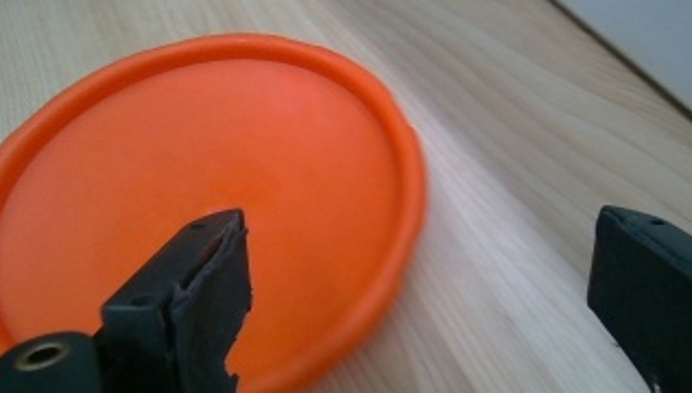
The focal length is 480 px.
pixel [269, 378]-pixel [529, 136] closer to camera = pixel [269, 378]
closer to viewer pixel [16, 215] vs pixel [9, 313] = pixel [9, 313]
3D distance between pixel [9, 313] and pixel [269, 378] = 84 mm
